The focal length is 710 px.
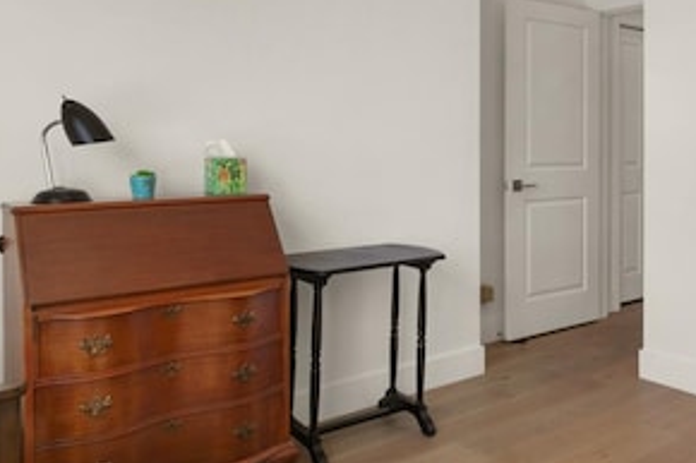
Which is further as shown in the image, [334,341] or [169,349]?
[334,341]

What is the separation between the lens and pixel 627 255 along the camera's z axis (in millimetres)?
4966

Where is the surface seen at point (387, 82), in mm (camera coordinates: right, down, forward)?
(199, -720, 3373)

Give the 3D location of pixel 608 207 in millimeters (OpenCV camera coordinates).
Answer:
(1816, -157, 4697)

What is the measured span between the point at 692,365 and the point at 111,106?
9.25ft

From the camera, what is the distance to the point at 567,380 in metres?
3.65

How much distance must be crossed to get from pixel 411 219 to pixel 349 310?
0.53 metres

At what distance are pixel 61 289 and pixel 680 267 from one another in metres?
2.66

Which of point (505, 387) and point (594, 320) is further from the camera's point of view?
point (594, 320)

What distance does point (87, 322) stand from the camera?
2336mm

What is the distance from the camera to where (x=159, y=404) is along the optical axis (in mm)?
2490

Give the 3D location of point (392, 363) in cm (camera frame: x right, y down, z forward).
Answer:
(23, 60, 344)

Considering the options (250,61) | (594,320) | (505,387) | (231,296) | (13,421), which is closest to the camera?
(13,421)

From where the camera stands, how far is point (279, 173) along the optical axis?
3.15 m

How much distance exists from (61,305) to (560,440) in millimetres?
1927

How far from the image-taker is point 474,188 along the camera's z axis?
3720 mm

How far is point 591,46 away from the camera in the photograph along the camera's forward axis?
443 cm

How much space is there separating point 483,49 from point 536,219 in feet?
3.68

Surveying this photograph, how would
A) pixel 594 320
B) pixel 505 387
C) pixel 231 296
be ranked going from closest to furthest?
pixel 231 296, pixel 505 387, pixel 594 320

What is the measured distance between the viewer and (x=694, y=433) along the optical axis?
9.49ft

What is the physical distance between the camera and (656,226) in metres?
3.43

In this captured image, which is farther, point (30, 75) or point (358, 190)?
point (358, 190)

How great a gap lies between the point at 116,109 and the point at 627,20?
3.56 meters
